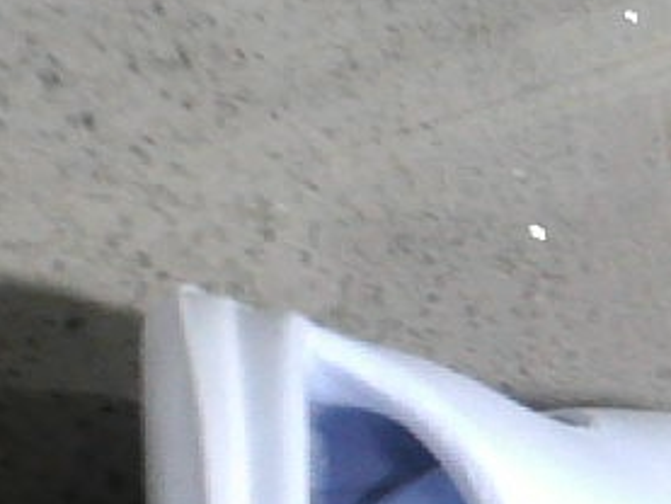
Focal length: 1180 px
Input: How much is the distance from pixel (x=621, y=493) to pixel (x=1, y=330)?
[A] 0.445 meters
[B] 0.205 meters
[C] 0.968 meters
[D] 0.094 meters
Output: [D]
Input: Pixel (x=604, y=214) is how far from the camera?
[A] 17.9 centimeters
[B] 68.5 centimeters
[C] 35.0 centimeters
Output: [C]
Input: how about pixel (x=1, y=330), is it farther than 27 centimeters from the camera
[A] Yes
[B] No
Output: [B]
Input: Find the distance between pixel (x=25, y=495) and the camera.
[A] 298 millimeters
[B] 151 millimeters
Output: [B]
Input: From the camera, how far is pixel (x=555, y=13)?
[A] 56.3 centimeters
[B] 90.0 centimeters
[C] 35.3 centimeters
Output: [C]
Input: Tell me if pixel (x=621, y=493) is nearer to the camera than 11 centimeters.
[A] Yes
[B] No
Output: [B]
